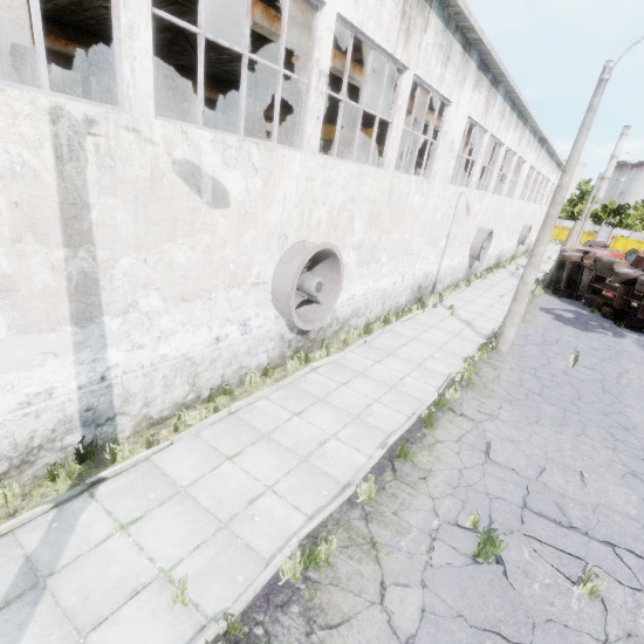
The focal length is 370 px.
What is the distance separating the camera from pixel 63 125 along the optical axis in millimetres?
4677

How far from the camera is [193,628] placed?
164 inches

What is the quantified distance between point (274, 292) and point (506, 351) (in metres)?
9.58

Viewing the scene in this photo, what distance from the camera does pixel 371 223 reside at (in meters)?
12.0

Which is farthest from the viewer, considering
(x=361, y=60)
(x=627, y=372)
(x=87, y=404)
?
(x=361, y=60)

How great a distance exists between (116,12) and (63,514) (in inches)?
269

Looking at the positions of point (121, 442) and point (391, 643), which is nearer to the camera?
point (391, 643)

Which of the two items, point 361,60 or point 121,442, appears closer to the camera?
point 121,442

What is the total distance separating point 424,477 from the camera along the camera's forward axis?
704 centimetres

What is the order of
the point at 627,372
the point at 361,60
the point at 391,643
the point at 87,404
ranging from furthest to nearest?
the point at 361,60, the point at 627,372, the point at 87,404, the point at 391,643

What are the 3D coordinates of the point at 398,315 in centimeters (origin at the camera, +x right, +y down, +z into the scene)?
(310, -22, 1530)

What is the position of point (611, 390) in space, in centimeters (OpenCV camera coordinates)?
(941, 226, 1224)

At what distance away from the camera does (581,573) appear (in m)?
5.63

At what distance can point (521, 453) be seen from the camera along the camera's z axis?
8275 millimetres

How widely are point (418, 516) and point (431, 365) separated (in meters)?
6.22

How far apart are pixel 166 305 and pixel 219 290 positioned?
3.95 feet

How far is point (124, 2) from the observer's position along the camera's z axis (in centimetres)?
486

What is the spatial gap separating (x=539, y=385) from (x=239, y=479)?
9.85 metres

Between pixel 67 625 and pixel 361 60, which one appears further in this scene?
pixel 361 60

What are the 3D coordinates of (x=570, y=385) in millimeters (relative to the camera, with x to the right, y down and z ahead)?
(7994, 2082, 12096)

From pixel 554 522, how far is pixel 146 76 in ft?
31.5

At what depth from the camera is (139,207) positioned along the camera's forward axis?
576 cm

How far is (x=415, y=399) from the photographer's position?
32.1 ft
